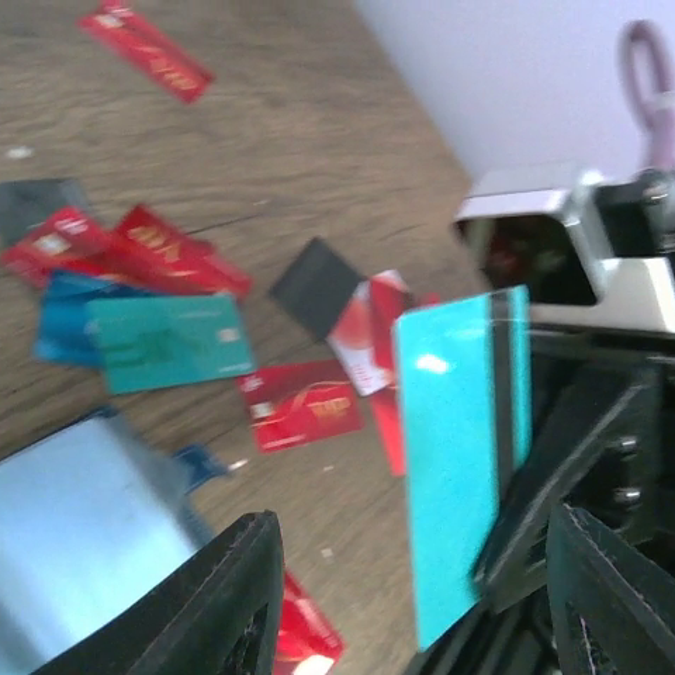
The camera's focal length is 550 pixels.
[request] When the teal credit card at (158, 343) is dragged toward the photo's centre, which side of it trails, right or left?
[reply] Left
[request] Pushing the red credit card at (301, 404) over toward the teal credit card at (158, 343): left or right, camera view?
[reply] Left
